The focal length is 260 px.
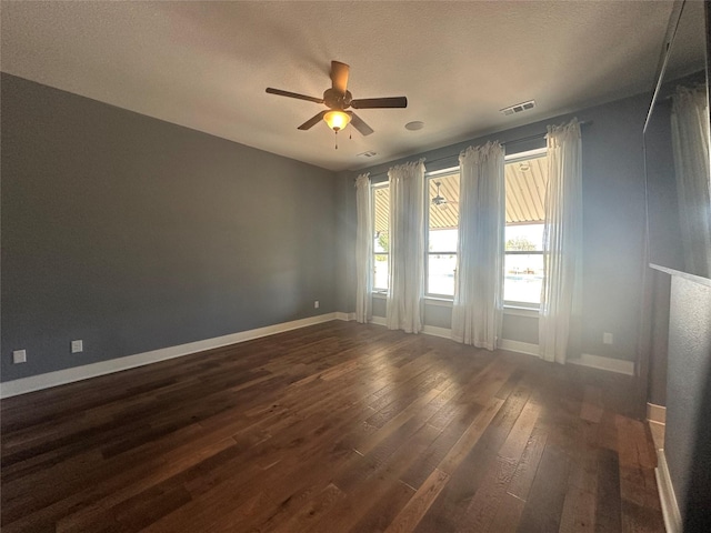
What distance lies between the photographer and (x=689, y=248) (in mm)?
1069

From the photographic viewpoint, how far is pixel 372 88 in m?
2.57

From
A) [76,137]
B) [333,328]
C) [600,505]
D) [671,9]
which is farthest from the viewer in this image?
[333,328]

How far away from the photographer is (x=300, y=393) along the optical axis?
237 centimetres

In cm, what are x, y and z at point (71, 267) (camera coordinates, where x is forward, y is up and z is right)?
(267, -1, -290)

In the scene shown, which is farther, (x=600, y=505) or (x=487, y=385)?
(x=487, y=385)

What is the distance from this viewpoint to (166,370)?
9.61 ft

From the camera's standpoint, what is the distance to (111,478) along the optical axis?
148 cm

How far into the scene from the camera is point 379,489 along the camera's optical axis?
4.54ft

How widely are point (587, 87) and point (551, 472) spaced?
11.0 feet

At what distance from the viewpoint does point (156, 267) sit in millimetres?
3207

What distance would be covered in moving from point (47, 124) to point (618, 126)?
19.0ft

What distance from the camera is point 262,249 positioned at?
13.9 ft

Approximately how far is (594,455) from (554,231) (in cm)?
229

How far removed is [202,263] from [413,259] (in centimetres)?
312

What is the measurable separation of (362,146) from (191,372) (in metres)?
3.75

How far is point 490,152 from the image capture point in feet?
11.5

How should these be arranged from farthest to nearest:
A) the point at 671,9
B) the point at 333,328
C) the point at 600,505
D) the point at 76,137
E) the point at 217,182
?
1. the point at 333,328
2. the point at 217,182
3. the point at 76,137
4. the point at 671,9
5. the point at 600,505

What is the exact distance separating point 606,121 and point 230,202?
186 inches

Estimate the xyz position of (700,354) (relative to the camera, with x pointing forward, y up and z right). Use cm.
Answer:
(108, -36, 143)

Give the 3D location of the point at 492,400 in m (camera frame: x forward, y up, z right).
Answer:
(2.25, -1.15, 1.18)

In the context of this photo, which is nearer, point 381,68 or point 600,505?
point 600,505

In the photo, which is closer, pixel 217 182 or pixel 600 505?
pixel 600 505
